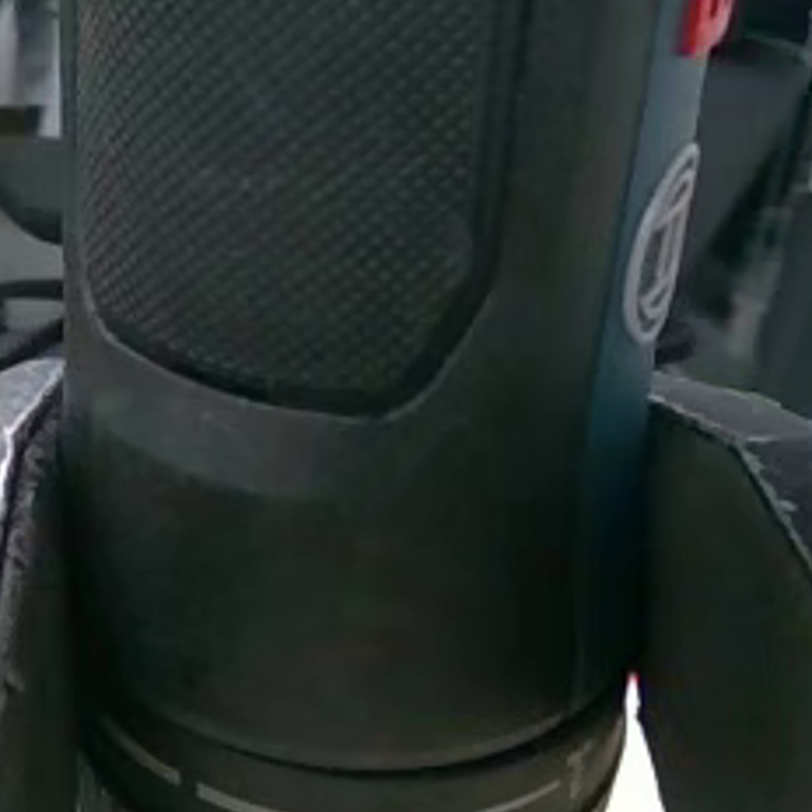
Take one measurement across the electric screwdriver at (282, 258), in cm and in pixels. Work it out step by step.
Actual size ~ 3.4 cm
Endpoints: (68, 258), (680, 258)
Size in the image = 680 - 68 = 612 px
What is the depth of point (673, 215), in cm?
7.7
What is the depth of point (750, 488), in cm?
7.5
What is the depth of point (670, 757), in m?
0.086
